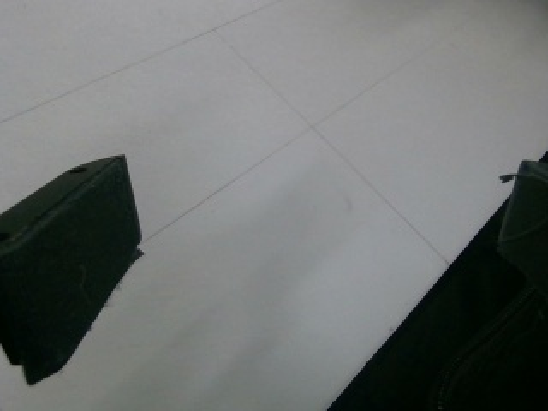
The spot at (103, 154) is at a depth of 0.19 m.
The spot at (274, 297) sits 0.17 m from the camera.
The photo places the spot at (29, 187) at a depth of 0.18 m.
